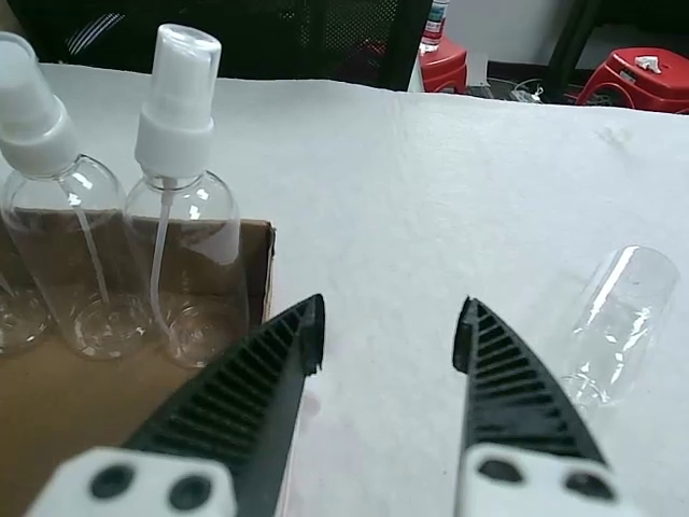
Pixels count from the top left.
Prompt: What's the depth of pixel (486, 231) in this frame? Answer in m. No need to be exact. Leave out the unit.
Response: 0.32

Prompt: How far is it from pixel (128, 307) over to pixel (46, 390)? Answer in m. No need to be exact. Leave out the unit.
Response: 0.05

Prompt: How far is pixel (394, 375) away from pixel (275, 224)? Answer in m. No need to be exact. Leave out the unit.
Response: 0.12

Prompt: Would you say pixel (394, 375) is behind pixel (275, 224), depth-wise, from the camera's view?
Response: nope

